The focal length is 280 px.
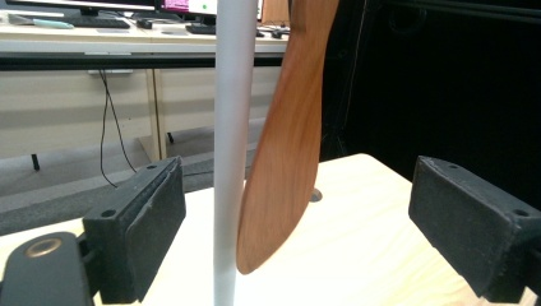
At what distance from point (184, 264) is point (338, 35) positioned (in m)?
1.289

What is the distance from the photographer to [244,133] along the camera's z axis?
155mm

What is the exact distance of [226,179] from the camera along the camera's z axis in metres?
0.165

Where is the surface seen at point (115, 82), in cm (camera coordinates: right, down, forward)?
(-68.3, -31.3, 121.1)

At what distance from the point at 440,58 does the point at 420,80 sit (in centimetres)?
12.2

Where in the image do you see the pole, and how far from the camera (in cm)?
(231, 128), 14.9 cm

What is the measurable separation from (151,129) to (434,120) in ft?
4.429

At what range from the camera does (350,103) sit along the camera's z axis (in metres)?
1.572

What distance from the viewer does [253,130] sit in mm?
2142

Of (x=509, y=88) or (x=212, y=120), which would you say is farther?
(x=212, y=120)

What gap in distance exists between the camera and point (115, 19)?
1.331 metres

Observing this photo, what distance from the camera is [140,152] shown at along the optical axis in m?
1.683

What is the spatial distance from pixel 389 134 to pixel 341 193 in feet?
3.374

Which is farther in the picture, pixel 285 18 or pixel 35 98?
pixel 285 18

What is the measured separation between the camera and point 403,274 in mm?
406

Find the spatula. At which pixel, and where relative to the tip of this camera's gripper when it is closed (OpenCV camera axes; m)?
(287, 147), offset (-0.001, -0.010, 0.020)

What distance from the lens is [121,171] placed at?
1.518 metres

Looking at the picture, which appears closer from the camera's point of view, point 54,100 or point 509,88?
point 509,88

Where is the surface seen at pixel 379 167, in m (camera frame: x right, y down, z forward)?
(0.262, 0.035, 0.665)
